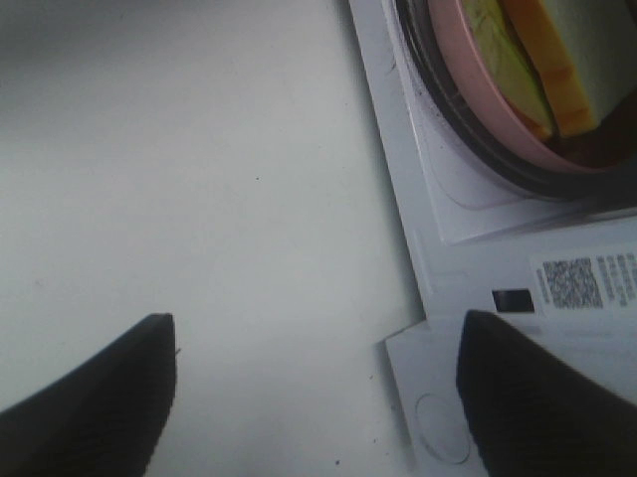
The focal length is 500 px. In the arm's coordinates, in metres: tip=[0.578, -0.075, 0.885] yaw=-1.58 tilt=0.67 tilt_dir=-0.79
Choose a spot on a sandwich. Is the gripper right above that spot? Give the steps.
Sandwich: pixel (562, 60)
Where the gripper would land: (169, 305)
Error right in the picture ≈ 0.189 m
Error up in the picture ≈ 0.133 m
Picture right, in the arm's axes = (cos(yaw), sin(yaw)) = (cos(-1.58), sin(-1.58)) = (-0.009, -1.000)
Picture up, in the arm's axes = (-sin(yaw), cos(yaw)) = (1.000, -0.009)
Move = error right · picture right + error up · picture up = 0.189 · (-0.009, -1.000) + 0.133 · (1.000, -0.009) = (0.131, -0.190) m
Goal = tip + move = (0.578, -0.075) + (0.131, -0.190) = (0.709, -0.265) m
Length of the move = √(0.131² + (-0.190)²) = 0.231 m
Lined up (within 0.02 m)? 0.231 ≥ 0.02, so no
